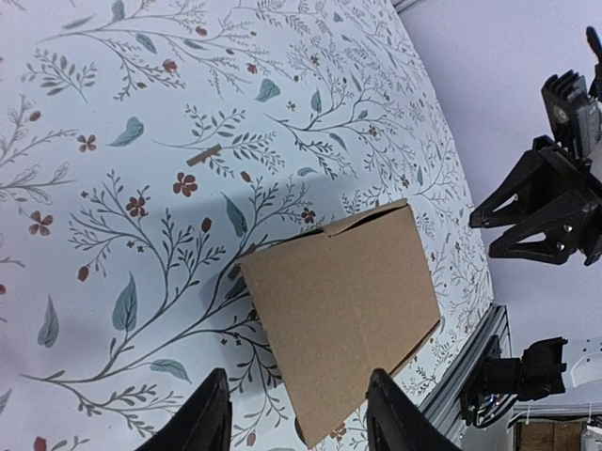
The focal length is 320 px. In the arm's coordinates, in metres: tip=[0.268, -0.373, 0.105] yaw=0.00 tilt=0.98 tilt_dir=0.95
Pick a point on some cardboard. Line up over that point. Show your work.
Cardboard: pixel (343, 296)
Going straight down, the gripper lands at: (181, 352)
Offset right in the picture ≈ 0.068 m
Offset up in the picture ≈ 0.035 m
Picture right, in the arm's axes = (cos(yaw), sin(yaw)) = (cos(0.00), sin(0.00)) = (1.000, 0.000)
Picture up, in the arm's axes = (-sin(yaw), cos(yaw)) = (0.000, 1.000)
Move = offset right * picture right + offset up * picture up = 0.068 * (1.000, 0.000) + 0.035 * (0.000, 1.000) = (0.068, 0.035) m
New position = tip + move = (0.268, -0.373) + (0.068, 0.035) = (0.336, -0.338) m
Length of the move = sqrt(0.068^2 + 0.035^2) = 0.076 m
Lined up before the move (within 0.02 m)? 0.076 >= 0.02, so no
